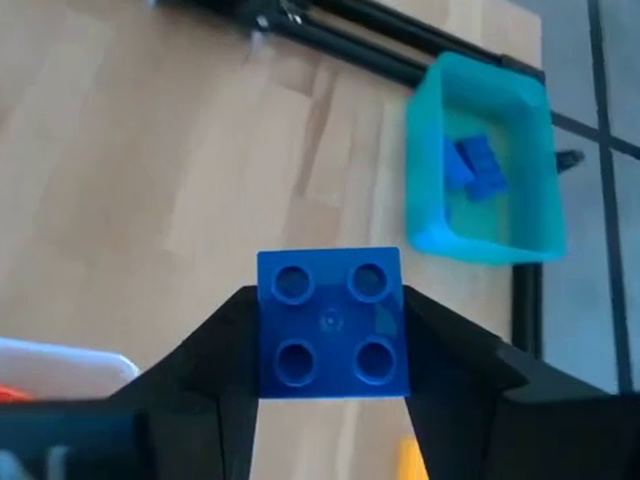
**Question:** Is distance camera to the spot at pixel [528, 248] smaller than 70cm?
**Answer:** yes

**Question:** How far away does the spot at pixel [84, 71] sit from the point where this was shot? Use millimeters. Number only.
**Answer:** 349

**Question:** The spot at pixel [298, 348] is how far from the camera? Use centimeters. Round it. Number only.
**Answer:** 9

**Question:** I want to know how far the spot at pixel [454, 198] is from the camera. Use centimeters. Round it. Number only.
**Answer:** 45

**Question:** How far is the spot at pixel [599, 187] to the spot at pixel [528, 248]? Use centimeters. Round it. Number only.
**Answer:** 162

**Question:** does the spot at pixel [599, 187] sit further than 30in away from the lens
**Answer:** yes

